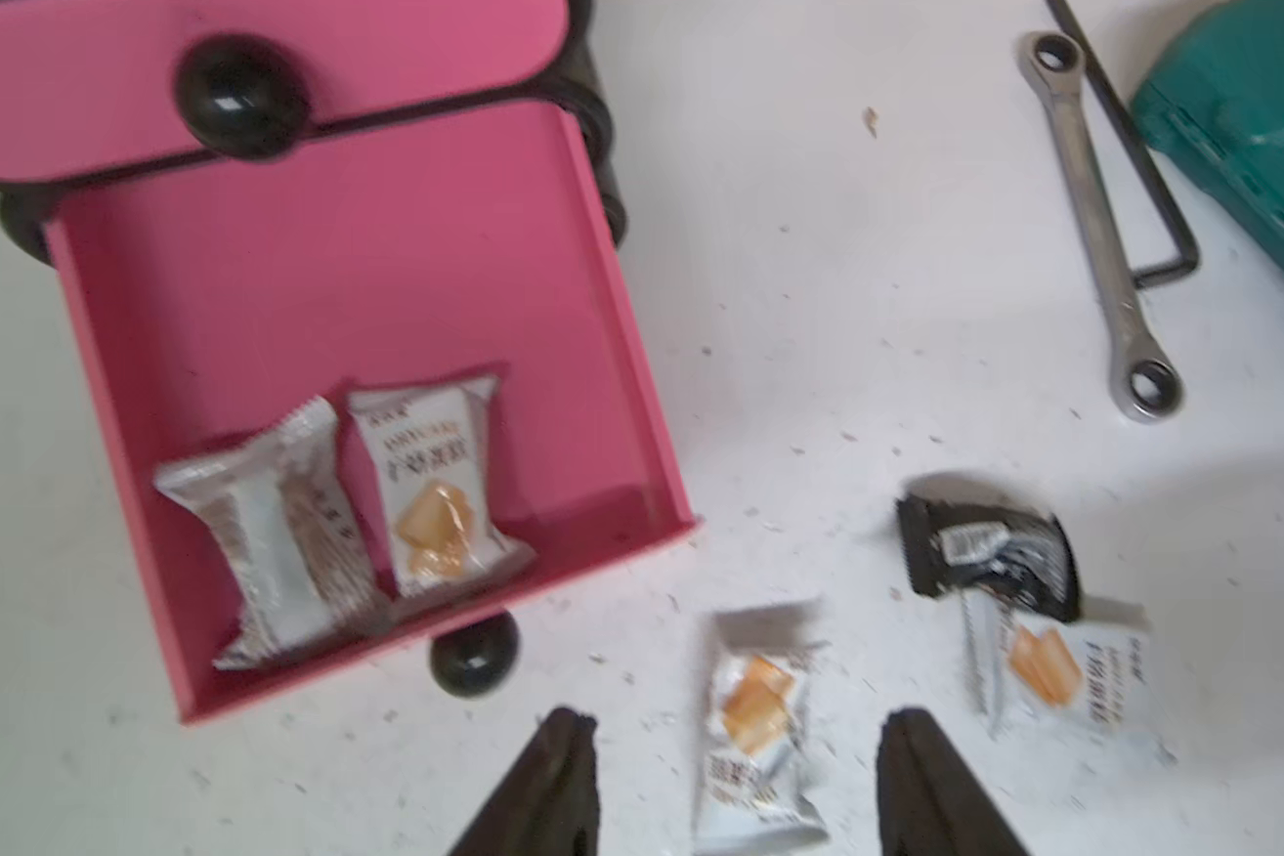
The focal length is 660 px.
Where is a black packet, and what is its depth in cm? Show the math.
Position in the image: (1000, 549)
Endpoints: (901, 539), (1076, 572)
Apparent size = √((1076 - 901)² + (572 - 539)²) = 178 px
Real size ≈ 7.2 cm
Depth = focal length × real size / apparent size = 660 × 7.2 / 178 = 26.7 cm
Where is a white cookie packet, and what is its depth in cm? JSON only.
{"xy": [758, 818], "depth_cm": 24.3}
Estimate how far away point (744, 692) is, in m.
0.254
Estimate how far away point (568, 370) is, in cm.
25.9
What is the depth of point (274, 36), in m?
0.175
